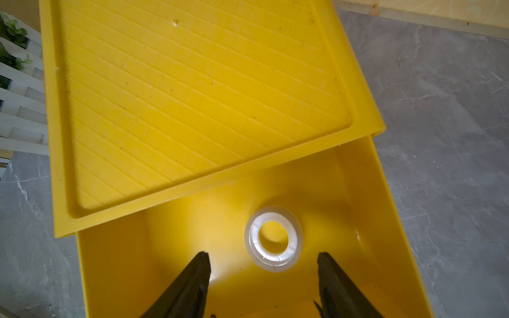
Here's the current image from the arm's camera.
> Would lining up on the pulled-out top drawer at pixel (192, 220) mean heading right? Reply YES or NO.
NO.
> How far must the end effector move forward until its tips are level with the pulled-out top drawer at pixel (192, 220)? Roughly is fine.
2 inches.
